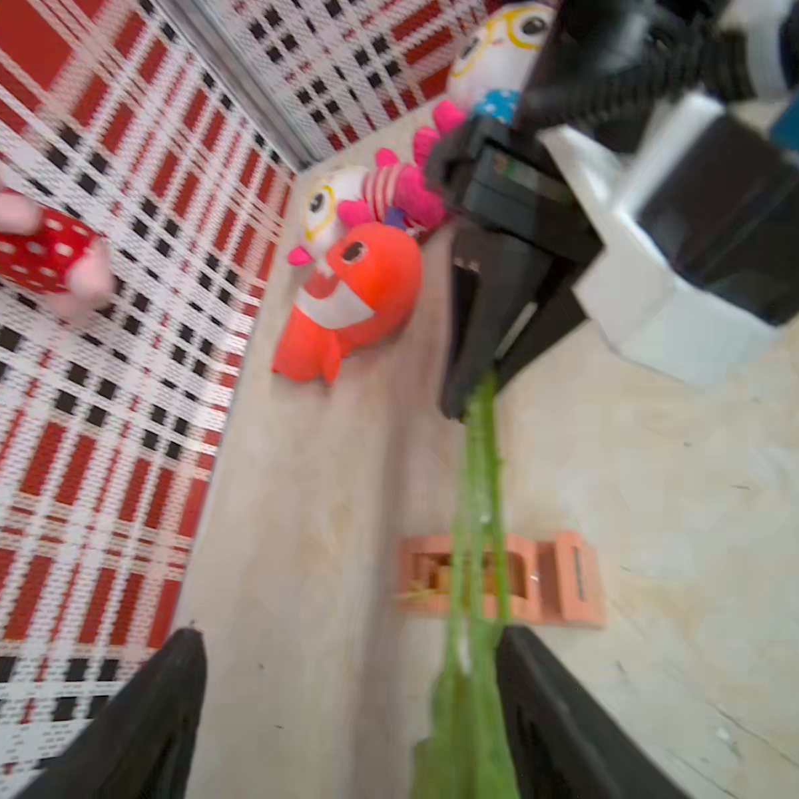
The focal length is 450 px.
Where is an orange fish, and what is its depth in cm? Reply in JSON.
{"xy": [353, 303], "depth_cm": 39.6}
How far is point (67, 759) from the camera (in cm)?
6.1
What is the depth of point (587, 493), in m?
0.301
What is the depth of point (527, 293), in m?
0.175
